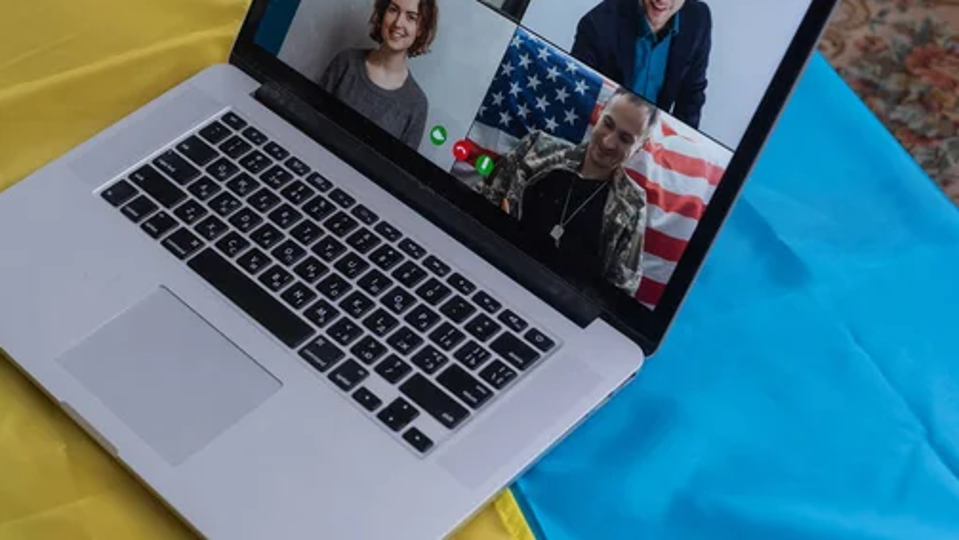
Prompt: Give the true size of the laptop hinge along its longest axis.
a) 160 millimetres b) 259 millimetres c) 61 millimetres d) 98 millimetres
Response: b)

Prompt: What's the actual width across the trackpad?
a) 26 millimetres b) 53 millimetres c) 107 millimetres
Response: c)

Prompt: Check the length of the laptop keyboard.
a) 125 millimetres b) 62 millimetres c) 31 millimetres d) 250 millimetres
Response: d)

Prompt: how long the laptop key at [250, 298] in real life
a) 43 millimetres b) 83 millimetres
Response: b)

